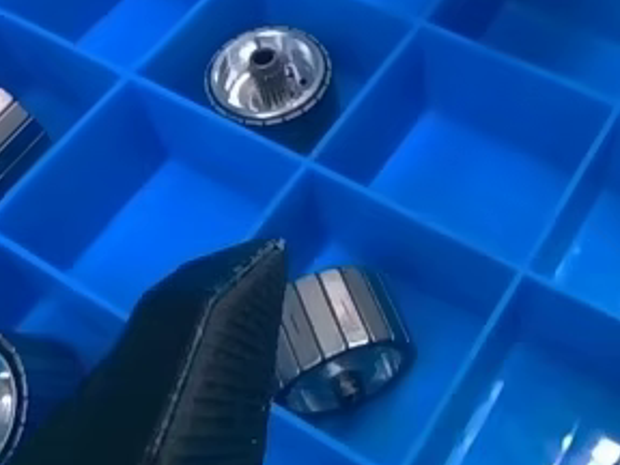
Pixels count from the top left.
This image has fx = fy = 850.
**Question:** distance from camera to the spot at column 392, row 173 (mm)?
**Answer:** 232 mm

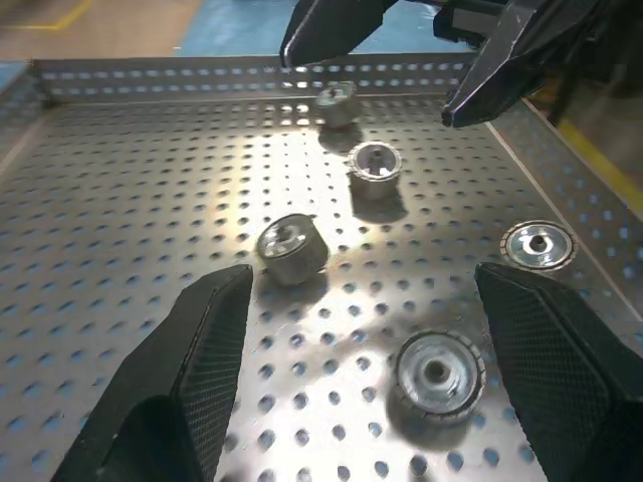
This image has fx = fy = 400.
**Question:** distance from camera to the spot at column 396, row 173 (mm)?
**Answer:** 265 mm

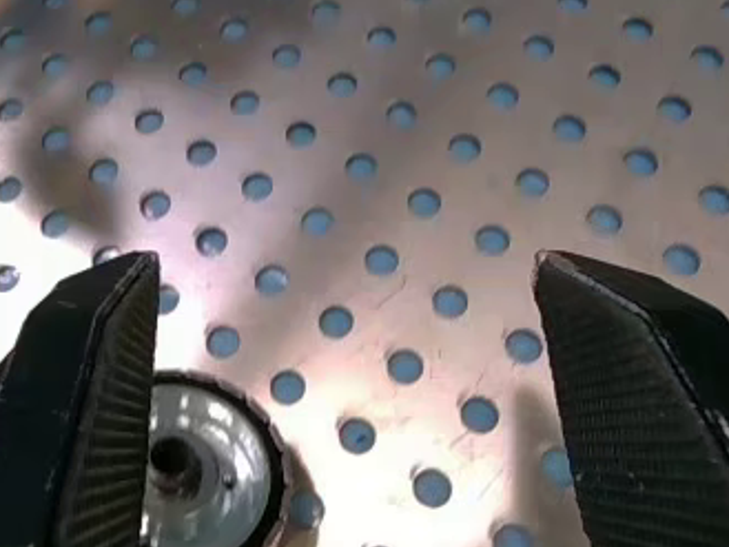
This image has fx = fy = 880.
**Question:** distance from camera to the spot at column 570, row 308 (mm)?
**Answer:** 102 mm

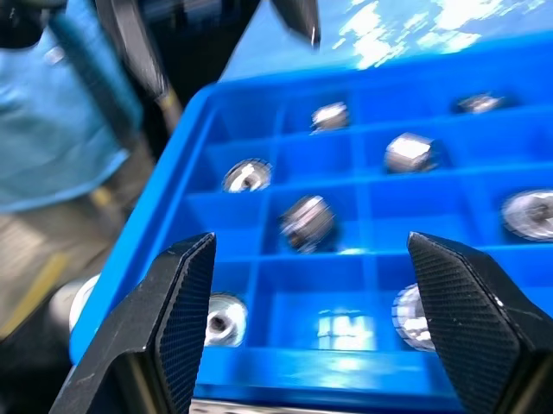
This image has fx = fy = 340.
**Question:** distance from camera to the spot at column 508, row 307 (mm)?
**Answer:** 65 mm

